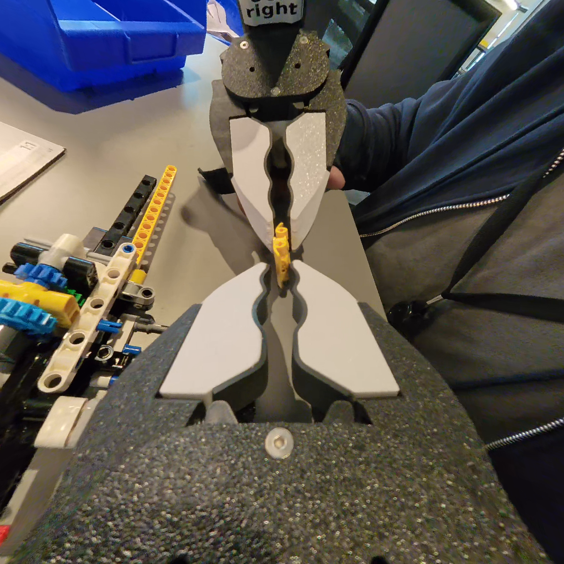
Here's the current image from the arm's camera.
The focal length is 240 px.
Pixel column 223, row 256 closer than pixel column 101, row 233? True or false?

False.

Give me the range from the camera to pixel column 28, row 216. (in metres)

0.147 meters from the camera.

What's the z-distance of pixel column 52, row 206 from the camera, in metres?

It's 0.156 meters away.

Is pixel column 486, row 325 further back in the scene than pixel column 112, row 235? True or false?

True.

